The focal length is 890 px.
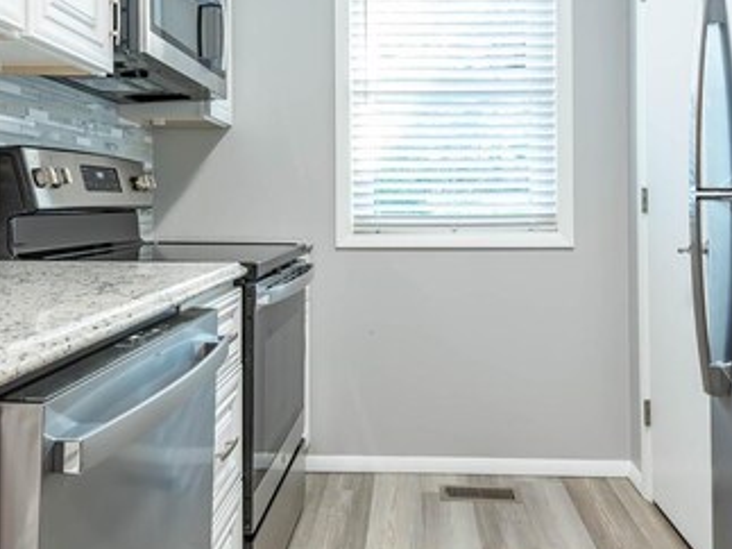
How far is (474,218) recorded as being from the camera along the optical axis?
3584 mm

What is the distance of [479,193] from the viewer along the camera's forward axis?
11.8ft

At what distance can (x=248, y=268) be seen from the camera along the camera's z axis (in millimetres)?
2095

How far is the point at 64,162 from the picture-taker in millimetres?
2341

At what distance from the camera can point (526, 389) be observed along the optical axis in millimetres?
3574

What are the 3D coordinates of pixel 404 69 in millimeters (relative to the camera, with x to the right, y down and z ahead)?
(146, -814, 3570)

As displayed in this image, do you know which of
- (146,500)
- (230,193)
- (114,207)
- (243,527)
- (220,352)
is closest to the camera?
(146,500)

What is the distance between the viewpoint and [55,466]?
84 cm

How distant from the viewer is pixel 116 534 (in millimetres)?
1055

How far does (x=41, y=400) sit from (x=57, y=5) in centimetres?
113

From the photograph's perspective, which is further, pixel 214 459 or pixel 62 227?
pixel 62 227

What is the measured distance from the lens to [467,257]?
3559mm

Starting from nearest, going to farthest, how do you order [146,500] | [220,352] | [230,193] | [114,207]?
[146,500], [220,352], [114,207], [230,193]

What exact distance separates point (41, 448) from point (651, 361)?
9.00ft

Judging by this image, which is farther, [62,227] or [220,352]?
[62,227]

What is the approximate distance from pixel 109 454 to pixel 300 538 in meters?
1.96

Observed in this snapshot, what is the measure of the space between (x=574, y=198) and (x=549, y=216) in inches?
4.6

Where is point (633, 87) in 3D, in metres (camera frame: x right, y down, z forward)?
(0.98, -0.69, 3.43)

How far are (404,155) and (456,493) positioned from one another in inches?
51.5

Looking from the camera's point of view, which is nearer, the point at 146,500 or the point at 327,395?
the point at 146,500

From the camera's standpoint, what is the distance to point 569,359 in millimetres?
3570

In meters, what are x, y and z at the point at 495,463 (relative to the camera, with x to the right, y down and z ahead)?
(0.50, 0.74, 3.57)

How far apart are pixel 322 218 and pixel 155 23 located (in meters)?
1.46
